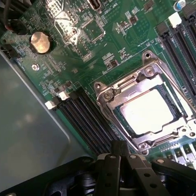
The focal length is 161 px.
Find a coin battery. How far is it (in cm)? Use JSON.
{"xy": [40, 42], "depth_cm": 15.3}
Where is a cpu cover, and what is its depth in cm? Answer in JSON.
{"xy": [129, 91], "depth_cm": 15.3}
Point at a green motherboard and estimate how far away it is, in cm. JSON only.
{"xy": [109, 45], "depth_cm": 14.7}
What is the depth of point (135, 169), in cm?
8.9
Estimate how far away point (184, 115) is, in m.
0.156
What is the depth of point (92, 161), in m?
0.103
